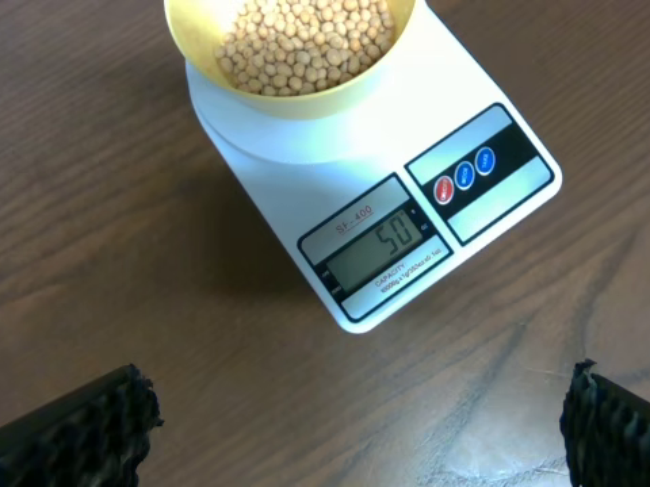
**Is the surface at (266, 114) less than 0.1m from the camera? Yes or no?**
no

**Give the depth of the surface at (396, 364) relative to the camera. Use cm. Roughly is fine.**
24cm

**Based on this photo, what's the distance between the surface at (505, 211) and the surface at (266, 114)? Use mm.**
139mm

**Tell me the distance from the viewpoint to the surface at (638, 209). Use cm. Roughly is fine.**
24cm

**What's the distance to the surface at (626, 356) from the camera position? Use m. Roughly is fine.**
0.23m

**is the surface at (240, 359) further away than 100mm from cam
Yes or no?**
yes

